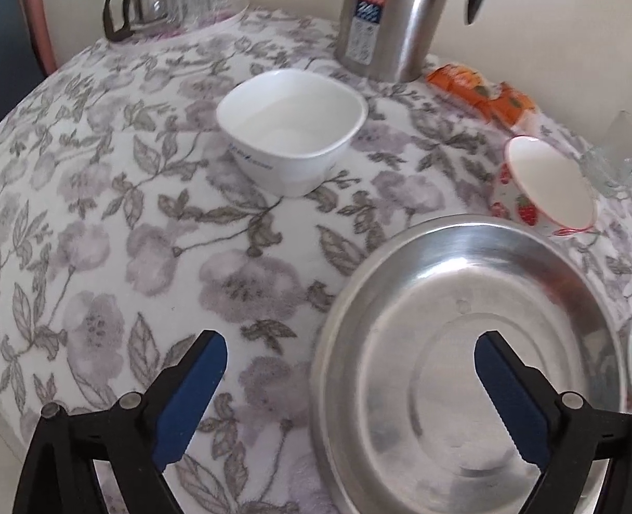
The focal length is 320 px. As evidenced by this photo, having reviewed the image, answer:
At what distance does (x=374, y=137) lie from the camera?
30.5cm

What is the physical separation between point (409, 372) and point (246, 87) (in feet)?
0.831

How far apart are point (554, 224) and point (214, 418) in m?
0.291

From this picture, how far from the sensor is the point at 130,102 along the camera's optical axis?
0.315 m

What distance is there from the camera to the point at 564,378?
17.7 cm

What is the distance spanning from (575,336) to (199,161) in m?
0.360

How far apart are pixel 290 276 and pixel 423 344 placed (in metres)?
0.105

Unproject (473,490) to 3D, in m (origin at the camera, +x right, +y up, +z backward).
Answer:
(0.094, -0.150, -0.144)

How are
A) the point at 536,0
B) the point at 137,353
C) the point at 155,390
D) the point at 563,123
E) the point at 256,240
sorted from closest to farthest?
the point at 155,390, the point at 137,353, the point at 256,240, the point at 536,0, the point at 563,123

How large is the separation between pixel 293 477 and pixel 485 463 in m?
0.124

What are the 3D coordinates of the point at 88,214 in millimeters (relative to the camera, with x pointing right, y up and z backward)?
(-215, 37, -242)

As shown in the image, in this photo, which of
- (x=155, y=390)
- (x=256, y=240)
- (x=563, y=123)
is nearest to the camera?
(x=155, y=390)

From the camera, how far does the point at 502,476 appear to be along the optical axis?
146 mm

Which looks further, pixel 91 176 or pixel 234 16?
pixel 234 16

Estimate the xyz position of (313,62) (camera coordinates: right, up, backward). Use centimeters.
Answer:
(-1.0, 25.9, -37.2)

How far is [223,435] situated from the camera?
0.178 metres

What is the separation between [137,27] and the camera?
38.5 centimetres

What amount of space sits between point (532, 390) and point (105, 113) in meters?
0.457

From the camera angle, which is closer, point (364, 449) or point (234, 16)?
point (364, 449)

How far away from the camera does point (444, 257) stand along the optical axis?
20.7 cm

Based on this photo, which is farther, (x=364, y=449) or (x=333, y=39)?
(x=333, y=39)

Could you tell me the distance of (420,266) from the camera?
20.2 centimetres

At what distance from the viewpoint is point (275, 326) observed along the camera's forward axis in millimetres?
216
